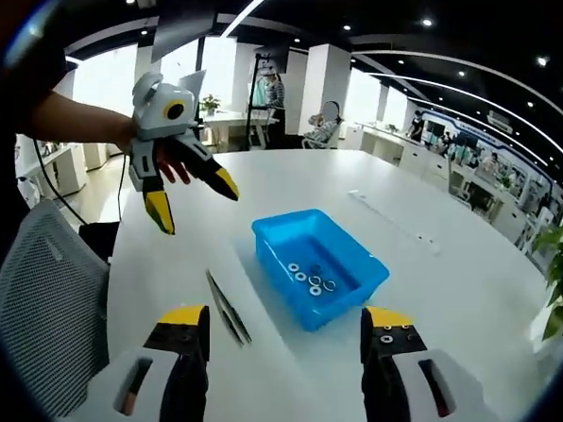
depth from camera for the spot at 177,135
Around 0.23 m.
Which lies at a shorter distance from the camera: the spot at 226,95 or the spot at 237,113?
The spot at 237,113.
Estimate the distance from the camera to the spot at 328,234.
Around 0.31 m.
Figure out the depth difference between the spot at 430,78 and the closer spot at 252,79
Around 1.63 m.
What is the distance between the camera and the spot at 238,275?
Around 0.26 m.
